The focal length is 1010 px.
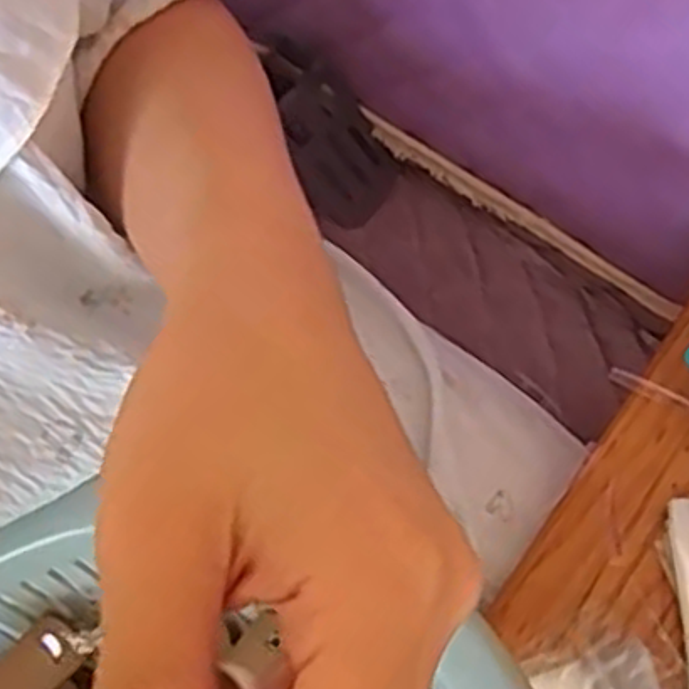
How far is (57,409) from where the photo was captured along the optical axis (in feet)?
1.053

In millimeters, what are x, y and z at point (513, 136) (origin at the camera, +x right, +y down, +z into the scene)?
(86, -105, 507)

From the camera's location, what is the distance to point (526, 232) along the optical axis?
552 mm

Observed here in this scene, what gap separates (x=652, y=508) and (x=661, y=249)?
0.481 feet

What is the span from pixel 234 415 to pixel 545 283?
399mm

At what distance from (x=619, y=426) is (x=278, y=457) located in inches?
10.65

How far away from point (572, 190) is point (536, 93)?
0.062 metres

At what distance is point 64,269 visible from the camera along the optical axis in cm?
31.4

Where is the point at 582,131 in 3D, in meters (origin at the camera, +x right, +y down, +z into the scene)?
(0.112, -0.099, 0.466)

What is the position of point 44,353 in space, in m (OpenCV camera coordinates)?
(-0.082, 0.003, 0.297)

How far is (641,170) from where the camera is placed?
455mm

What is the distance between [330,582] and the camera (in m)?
0.157

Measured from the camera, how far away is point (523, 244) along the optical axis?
55.6 centimetres

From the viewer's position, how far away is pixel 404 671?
15.7 cm

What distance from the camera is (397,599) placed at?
0.158 m

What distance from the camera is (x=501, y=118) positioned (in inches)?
19.77
